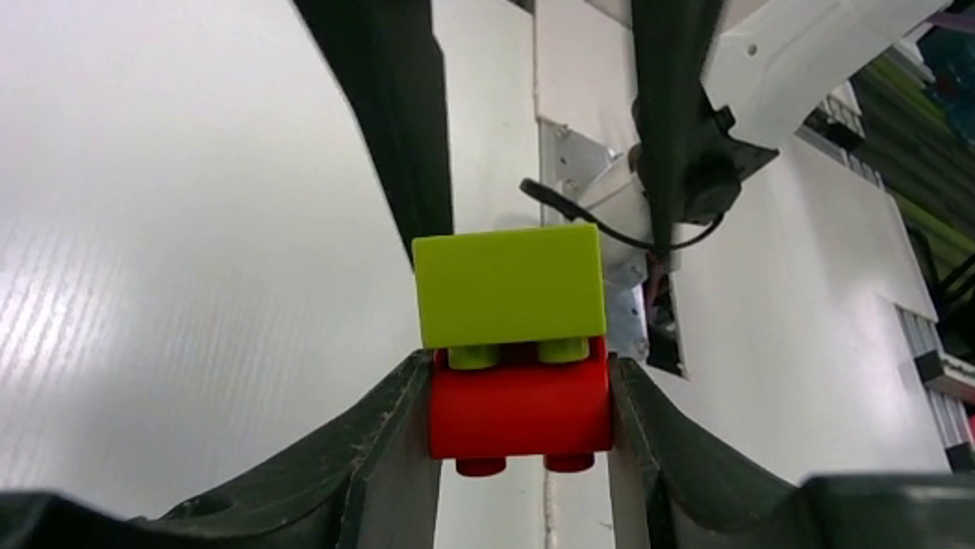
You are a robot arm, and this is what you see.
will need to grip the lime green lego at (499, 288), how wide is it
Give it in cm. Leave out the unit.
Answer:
1.9
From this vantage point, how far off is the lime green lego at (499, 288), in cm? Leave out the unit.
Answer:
12.5
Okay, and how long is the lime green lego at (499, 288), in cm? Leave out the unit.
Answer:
3.2
